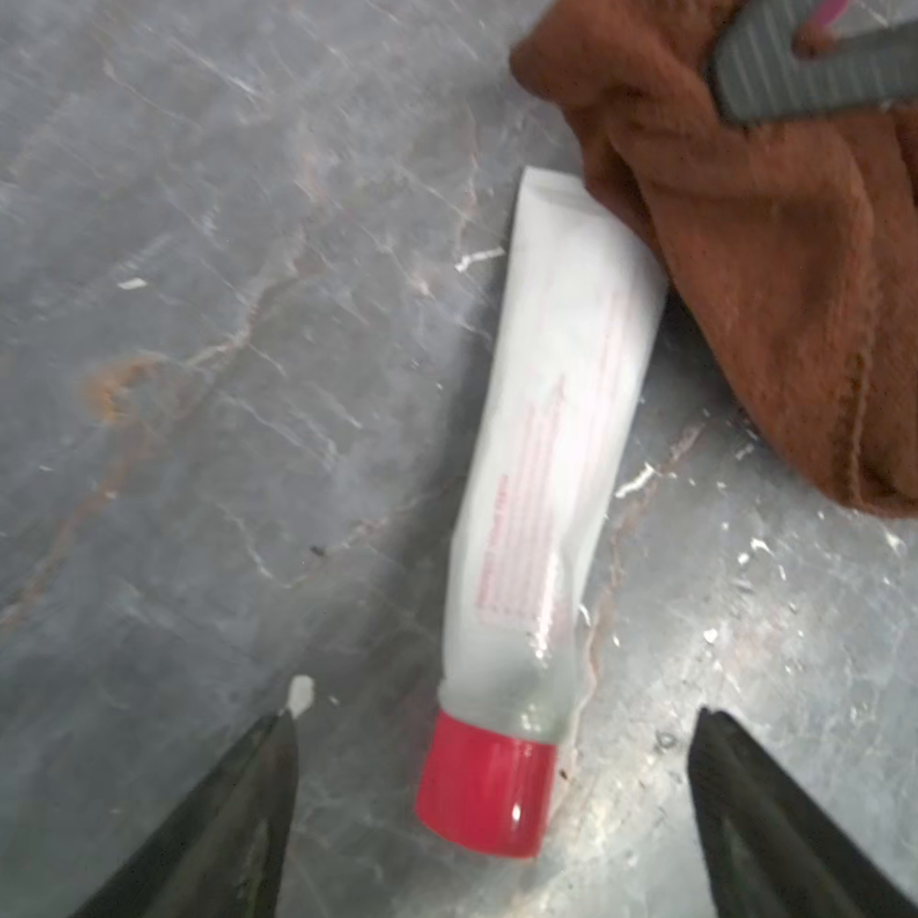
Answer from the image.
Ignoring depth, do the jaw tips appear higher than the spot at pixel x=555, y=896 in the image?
Yes.
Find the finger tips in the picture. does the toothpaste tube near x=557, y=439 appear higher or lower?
Higher.
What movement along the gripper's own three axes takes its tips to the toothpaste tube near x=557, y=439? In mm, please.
Right 15 mm / up 20 mm / forward 54 mm.
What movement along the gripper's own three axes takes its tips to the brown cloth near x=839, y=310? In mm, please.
Right 77 mm / up 46 mm / forward 63 mm.
